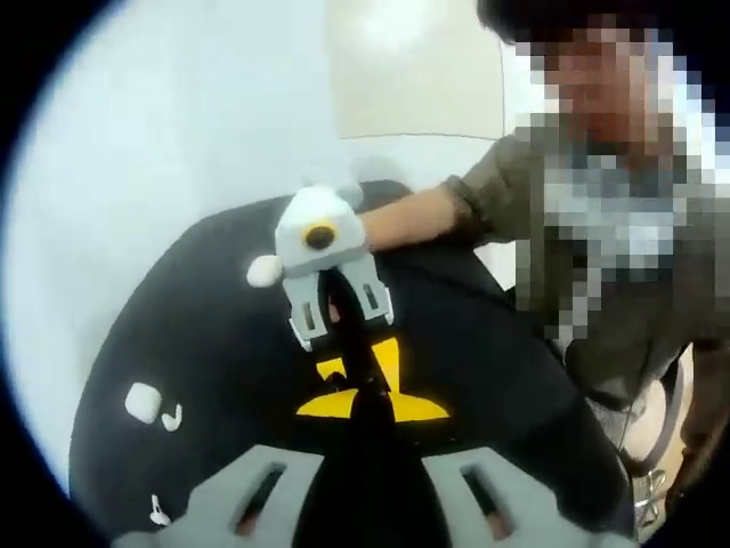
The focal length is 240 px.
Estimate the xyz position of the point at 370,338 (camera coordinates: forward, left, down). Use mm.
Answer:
(187, 2, 45)

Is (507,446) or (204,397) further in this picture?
(204,397)

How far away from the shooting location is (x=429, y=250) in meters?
0.346

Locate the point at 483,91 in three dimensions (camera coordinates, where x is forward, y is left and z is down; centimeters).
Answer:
(54.8, -36.7, -62.8)

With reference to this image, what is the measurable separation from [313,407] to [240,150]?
2.590ft

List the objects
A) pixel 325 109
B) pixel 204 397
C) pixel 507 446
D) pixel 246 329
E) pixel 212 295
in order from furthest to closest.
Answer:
1. pixel 325 109
2. pixel 212 295
3. pixel 246 329
4. pixel 204 397
5. pixel 507 446

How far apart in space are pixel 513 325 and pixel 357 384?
17.5 cm

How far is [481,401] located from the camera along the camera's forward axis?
6.46 inches

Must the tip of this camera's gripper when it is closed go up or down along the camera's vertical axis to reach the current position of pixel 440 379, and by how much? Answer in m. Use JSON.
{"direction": "down", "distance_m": 0.032}

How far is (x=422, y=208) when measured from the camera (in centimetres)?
34.0

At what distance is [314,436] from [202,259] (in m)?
0.479

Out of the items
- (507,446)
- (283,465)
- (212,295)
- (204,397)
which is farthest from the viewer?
(212,295)

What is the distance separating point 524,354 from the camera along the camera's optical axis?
0.629 ft

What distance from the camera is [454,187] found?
0.357m

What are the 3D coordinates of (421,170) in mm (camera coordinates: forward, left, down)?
(727, -163, -367)

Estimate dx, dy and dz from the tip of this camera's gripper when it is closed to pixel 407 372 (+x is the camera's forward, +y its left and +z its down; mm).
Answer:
(71, -33, 28)

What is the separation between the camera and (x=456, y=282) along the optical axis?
0.936 feet

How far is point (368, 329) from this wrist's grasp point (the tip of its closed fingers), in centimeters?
6.8

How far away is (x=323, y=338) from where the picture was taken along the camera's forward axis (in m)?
0.187

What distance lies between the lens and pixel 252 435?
0.150 metres

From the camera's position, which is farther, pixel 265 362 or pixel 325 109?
pixel 325 109

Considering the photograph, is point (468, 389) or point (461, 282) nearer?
point (468, 389)

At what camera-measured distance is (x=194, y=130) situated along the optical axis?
0.503 metres

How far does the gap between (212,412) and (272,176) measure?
2.312 feet

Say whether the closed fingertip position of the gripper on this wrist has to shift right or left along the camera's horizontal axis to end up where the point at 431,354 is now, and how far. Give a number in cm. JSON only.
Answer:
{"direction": "right", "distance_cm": 5.7}

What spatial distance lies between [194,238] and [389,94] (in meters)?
0.692

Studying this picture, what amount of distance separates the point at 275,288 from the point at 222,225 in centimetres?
39.6
